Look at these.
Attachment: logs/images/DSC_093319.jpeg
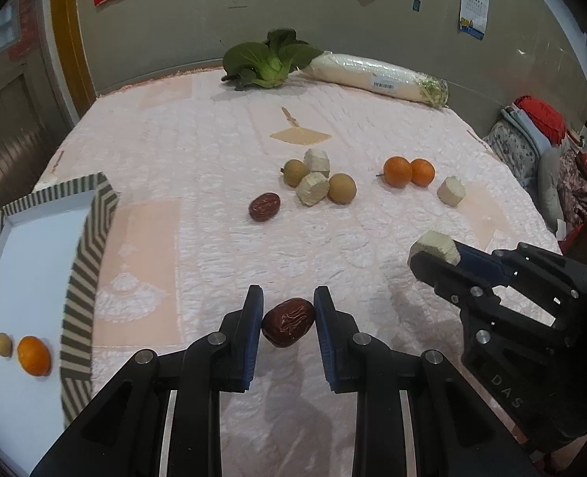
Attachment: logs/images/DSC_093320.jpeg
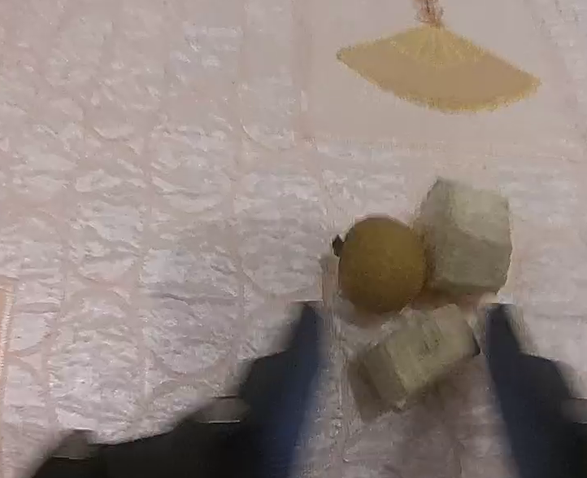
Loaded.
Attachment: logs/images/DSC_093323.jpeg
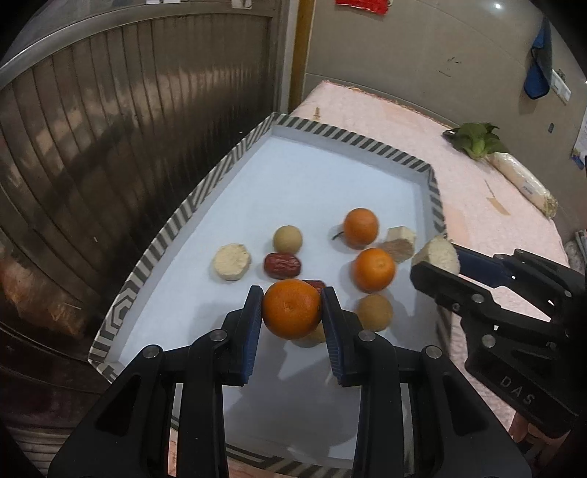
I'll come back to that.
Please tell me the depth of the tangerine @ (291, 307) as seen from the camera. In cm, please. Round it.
11 centimetres
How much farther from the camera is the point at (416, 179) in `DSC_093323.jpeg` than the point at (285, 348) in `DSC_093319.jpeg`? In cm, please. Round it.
12 centimetres
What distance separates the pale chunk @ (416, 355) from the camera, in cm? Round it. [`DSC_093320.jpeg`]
11 centimetres
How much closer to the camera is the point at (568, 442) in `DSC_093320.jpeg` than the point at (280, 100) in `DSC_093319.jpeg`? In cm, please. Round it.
27 centimetres
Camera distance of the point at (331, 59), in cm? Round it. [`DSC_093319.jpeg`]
36 centimetres
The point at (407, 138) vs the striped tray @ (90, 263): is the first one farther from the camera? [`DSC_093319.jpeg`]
yes
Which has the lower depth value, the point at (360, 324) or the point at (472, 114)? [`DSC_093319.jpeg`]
the point at (360, 324)
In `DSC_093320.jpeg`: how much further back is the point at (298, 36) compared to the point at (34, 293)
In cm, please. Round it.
4 centimetres
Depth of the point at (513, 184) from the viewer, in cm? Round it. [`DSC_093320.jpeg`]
15 centimetres
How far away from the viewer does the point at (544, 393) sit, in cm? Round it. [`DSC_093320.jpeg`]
8 centimetres
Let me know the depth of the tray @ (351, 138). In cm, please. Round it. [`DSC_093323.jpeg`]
26 centimetres
